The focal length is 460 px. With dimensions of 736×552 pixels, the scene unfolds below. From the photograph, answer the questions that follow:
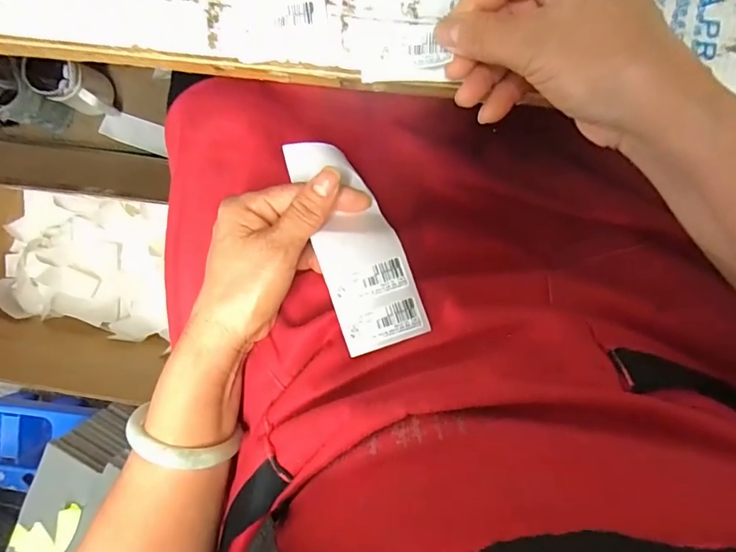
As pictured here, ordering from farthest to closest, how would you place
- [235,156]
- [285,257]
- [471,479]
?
[235,156] → [285,257] → [471,479]

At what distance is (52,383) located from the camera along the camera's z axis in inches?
39.44

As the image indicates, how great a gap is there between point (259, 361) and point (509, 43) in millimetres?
238

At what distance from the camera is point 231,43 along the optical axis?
0.905ft

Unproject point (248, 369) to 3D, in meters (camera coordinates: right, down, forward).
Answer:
(-0.082, 0.064, 0.316)

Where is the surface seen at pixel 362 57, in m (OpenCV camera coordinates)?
(-0.004, -0.129, 0.276)

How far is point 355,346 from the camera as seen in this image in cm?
28.0

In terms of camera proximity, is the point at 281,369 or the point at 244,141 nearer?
the point at 281,369

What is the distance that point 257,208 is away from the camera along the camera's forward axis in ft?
0.920

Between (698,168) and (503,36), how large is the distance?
10.8cm

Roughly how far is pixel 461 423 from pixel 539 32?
0.622ft

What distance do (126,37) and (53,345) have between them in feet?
3.080

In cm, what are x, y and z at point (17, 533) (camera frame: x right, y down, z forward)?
(-57.0, 41.7, 74.2)

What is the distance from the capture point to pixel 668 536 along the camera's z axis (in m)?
0.181

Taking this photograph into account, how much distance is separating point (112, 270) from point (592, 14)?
3.188 feet

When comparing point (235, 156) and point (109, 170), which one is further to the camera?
point (109, 170)

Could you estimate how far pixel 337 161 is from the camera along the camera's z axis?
12.58 inches

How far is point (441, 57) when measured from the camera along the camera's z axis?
0.866ft

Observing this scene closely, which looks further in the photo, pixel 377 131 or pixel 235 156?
pixel 377 131

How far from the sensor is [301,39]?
0.273 meters

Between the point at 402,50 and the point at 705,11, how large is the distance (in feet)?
0.585

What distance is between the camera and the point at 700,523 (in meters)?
0.184

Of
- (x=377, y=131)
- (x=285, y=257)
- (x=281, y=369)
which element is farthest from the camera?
(x=377, y=131)
